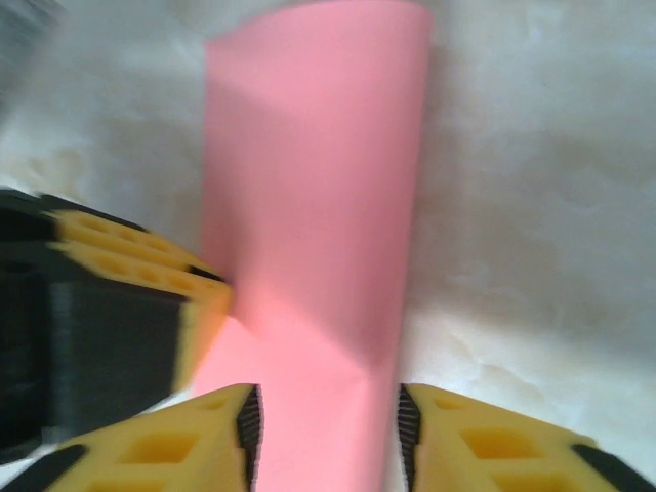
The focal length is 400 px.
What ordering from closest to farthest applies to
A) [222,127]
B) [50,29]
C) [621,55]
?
[621,55]
[222,127]
[50,29]

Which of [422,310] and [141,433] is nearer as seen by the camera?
[141,433]

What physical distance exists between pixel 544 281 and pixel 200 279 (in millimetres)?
112

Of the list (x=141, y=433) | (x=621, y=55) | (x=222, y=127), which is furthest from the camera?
(x=222, y=127)

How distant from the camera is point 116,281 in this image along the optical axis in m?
0.107

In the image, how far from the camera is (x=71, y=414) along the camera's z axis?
0.107 meters

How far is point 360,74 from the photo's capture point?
0.412ft

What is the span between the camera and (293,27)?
13.8 cm

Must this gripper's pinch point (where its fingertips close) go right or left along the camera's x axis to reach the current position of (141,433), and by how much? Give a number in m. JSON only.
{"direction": "left", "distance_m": 0.033}

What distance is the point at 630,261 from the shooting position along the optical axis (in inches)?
4.37

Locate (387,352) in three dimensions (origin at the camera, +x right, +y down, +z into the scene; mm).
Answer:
(21, 35, 138)

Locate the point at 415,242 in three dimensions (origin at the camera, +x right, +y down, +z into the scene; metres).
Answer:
(0.029, -0.003, 0.134)

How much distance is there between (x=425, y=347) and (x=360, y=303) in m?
0.026

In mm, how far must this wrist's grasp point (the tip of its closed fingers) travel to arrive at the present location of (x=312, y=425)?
67

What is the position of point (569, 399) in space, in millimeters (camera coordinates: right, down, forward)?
(73, 45, 120)

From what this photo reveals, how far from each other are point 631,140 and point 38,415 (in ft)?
0.591

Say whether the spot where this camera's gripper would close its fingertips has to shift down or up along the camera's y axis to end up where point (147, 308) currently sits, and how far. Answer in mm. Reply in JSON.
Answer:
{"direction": "up", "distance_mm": 19}

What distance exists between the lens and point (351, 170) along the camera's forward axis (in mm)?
135

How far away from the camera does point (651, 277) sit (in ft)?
0.359

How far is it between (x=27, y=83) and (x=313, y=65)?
0.163m

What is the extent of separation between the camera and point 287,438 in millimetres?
158

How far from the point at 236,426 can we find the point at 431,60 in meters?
0.117

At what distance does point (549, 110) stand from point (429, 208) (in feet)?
0.144

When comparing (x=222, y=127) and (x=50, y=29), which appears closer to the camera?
(x=222, y=127)

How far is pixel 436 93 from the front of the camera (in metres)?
0.126

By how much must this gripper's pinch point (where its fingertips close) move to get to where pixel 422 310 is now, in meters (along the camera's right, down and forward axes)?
(0.031, -0.015, 0.041)

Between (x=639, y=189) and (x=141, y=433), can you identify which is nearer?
(x=141, y=433)
